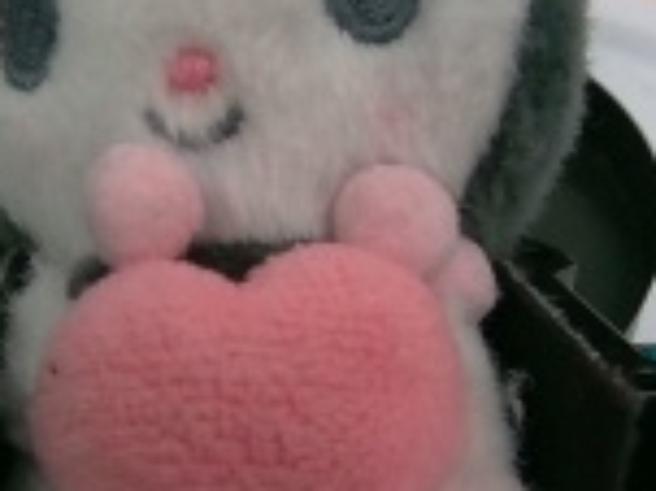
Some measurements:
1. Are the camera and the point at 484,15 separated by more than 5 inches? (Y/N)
N
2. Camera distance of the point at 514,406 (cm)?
9 centimetres
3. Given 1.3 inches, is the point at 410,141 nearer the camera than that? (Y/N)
N
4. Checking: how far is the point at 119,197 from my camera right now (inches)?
3 inches
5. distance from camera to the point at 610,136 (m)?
0.33 metres
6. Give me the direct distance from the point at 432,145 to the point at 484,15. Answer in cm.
1 centimetre
